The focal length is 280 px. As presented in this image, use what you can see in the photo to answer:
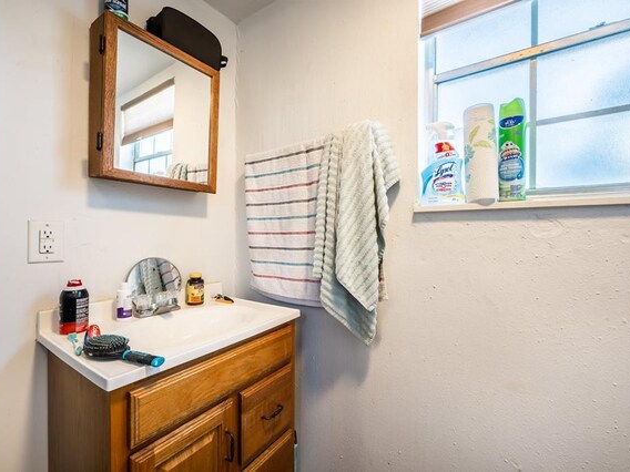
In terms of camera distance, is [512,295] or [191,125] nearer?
[512,295]

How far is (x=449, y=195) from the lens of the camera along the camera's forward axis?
83cm

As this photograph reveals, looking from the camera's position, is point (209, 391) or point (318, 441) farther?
point (318, 441)

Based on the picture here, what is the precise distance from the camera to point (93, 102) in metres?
0.89

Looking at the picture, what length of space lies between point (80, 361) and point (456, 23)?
4.36ft

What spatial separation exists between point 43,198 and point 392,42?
1.17m

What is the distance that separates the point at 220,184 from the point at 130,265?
0.50m

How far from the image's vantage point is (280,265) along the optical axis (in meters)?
1.11

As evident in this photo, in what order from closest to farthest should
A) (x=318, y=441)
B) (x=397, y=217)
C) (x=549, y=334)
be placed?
(x=549, y=334) → (x=397, y=217) → (x=318, y=441)

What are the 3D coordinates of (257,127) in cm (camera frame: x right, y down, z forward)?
(-25, -49, 129)

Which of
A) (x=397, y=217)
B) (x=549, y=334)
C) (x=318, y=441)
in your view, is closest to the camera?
(x=549, y=334)

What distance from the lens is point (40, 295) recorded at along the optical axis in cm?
84

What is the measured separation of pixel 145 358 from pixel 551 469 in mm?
1008

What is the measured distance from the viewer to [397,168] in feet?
2.96

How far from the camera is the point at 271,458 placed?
3.02 feet

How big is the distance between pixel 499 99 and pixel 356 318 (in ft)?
2.70

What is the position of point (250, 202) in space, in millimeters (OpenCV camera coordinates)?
(-270, -142, 1204)

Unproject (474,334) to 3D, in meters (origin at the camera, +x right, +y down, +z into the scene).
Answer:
(0.46, 0.28, 0.79)

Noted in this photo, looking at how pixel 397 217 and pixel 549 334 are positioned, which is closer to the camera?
pixel 549 334

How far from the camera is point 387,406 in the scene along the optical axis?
950 mm

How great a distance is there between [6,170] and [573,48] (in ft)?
5.10

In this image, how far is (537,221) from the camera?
0.71m

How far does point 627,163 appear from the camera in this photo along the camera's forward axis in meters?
0.68
